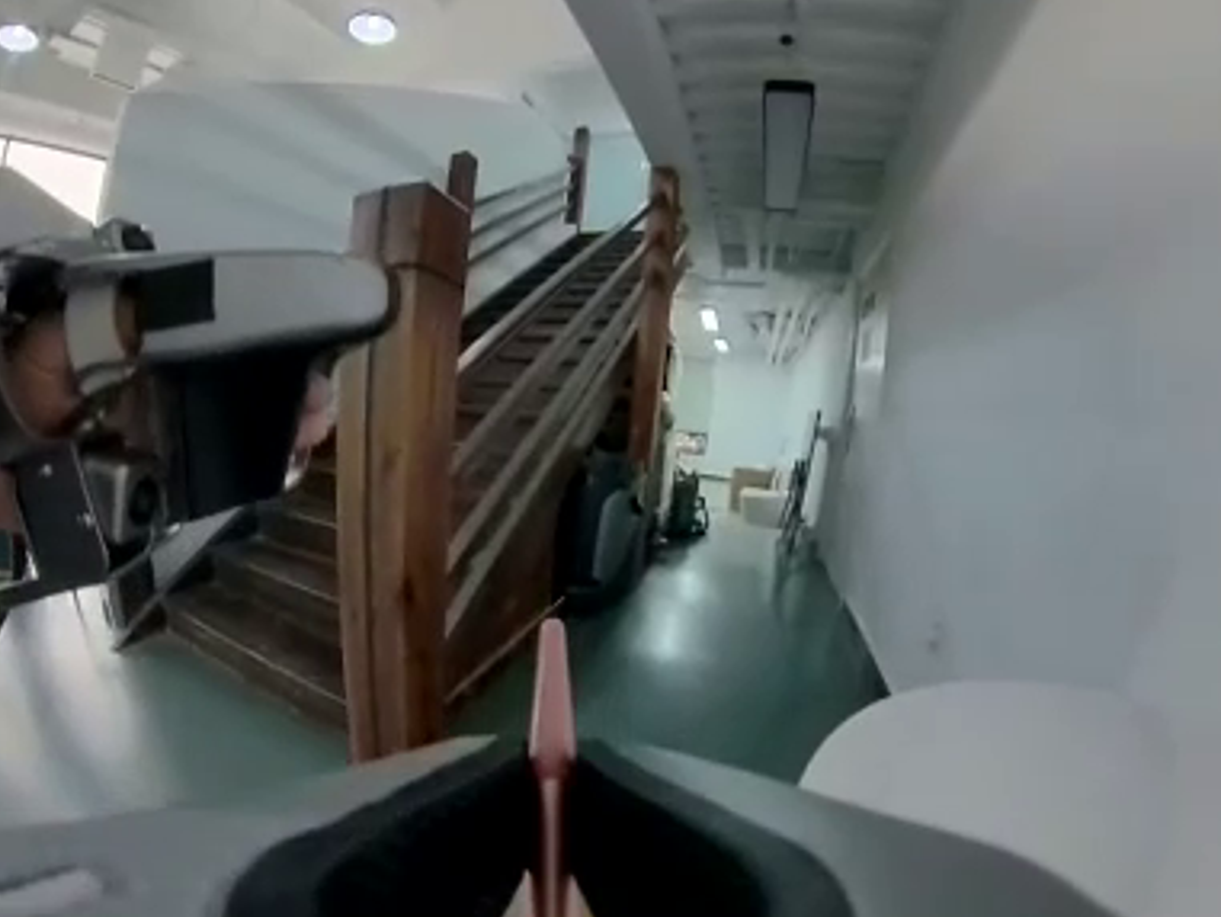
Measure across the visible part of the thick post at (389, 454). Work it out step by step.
Real span ≈ 21.2 cm
Edges: (336, 452), (448, 458)
Span in the image = √((448 - 336)² + (458 - 452)²) = 112 px
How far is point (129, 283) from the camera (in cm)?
11.2
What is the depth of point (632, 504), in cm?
240.8
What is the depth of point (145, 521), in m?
0.154
